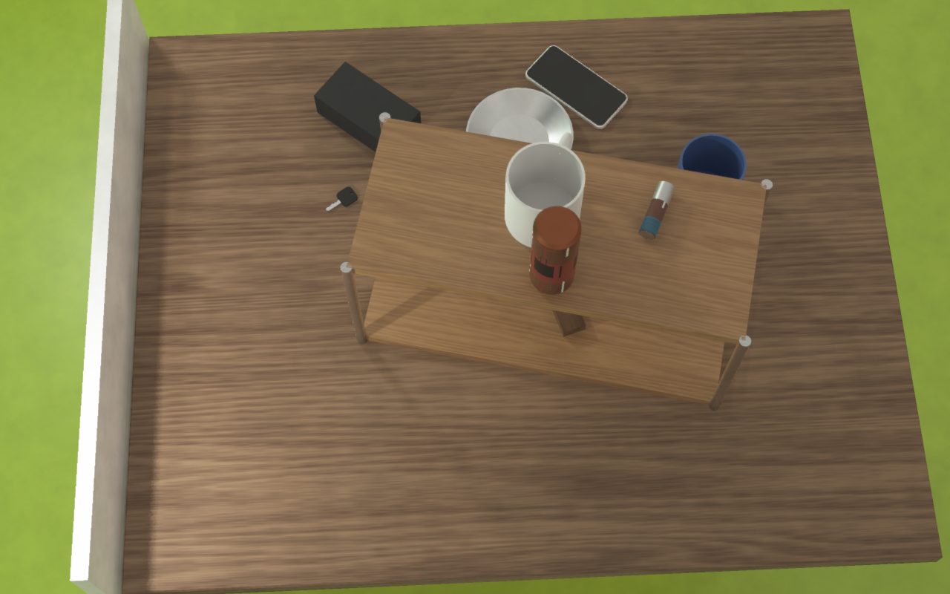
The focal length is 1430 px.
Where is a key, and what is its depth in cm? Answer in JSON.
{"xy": [344, 198], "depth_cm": 198.6}
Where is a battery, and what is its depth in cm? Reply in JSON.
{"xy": [657, 210], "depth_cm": 169.2}
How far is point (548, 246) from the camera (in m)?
1.554
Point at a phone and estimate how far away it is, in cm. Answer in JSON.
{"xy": [576, 87], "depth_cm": 204.7}
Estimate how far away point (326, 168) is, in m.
2.008
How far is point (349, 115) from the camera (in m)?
1.984
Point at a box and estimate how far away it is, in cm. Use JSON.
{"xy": [360, 105], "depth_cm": 199.1}
